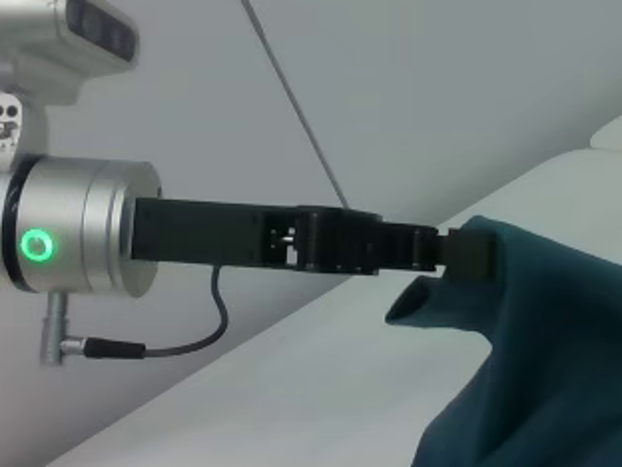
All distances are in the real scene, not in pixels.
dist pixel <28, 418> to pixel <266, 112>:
25.5 centimeters
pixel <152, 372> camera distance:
84.0 centimeters
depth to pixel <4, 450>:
81.9 centimeters
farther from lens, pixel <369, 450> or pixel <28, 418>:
Pixel <28, 418>
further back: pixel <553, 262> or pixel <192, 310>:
Pixel <192, 310>
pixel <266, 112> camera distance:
83.3 centimeters
